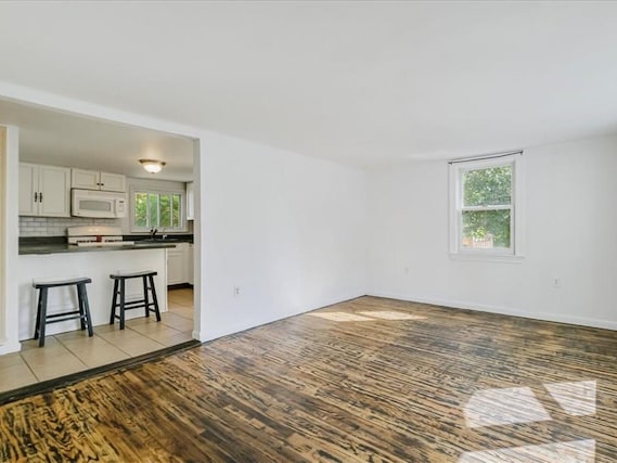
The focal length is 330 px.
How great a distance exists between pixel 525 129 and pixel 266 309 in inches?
145

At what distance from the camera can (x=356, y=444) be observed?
6.13 feet

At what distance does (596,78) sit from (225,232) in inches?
139

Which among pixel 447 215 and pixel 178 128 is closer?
pixel 178 128

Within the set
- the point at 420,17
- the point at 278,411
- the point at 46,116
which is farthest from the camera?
the point at 46,116

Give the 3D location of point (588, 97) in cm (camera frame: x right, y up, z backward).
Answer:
(229, 110, -260)

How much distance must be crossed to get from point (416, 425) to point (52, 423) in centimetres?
228

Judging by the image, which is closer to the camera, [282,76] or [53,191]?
[282,76]

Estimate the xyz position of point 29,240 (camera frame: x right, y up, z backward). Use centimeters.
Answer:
(-454, -14, -557)

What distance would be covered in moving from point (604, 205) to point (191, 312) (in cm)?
553

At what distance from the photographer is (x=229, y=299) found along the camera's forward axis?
3.83 metres

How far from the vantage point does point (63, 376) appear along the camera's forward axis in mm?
2741

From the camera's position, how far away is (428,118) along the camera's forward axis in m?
3.18

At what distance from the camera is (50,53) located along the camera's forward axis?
80.3 inches

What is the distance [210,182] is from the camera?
12.0 ft

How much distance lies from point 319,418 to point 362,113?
252 cm

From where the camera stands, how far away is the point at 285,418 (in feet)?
7.05

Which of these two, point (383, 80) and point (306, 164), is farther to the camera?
point (306, 164)

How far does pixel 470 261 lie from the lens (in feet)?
15.7

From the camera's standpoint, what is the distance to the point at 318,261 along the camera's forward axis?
16.7 feet

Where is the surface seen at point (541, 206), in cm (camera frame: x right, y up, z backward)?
(307, 33, -421)

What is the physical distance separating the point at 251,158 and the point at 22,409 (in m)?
3.00

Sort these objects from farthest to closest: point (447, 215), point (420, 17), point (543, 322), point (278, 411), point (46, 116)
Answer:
point (447, 215)
point (543, 322)
point (46, 116)
point (278, 411)
point (420, 17)
